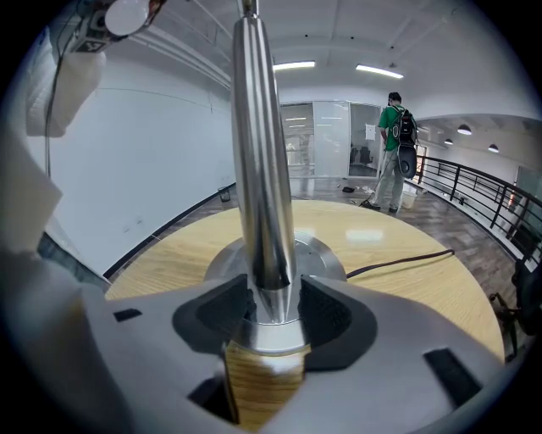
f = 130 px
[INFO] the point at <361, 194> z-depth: 90 in
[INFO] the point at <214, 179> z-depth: 112 in
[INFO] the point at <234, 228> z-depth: 11 in
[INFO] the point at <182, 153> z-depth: 75 in
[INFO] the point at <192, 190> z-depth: 88 in
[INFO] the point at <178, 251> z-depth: 8 in
